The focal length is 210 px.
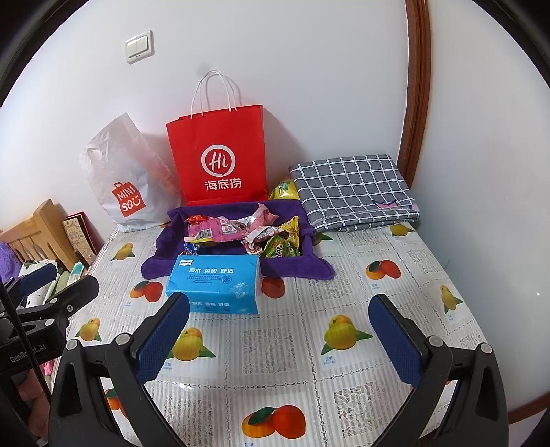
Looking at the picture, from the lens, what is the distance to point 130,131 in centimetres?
37.1

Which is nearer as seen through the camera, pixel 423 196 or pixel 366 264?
pixel 366 264

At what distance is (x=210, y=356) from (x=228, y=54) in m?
0.644

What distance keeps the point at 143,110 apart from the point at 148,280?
1.520ft

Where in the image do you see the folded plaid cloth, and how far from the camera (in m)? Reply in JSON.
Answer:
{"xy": [354, 189], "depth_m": 0.553}

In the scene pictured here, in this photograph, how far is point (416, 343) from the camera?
0.205 ft

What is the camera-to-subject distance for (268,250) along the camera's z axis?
392mm

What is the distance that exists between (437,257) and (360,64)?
2.029 ft

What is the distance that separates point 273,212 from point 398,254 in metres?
0.325

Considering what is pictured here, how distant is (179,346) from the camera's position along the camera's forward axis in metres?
0.279

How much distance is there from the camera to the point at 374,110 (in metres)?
0.511

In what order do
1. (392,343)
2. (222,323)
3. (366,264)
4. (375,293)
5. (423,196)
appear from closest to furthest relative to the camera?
(392,343)
(222,323)
(375,293)
(366,264)
(423,196)

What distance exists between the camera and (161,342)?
0.073 metres

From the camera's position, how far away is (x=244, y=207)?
542mm

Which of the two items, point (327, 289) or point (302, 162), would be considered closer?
point (327, 289)

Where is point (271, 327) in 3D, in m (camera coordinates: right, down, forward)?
(-0.013, 0.148, 0.313)

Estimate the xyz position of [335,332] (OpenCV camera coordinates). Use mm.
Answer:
(87, 154, 300)

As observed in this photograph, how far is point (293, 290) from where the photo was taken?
0.370 meters
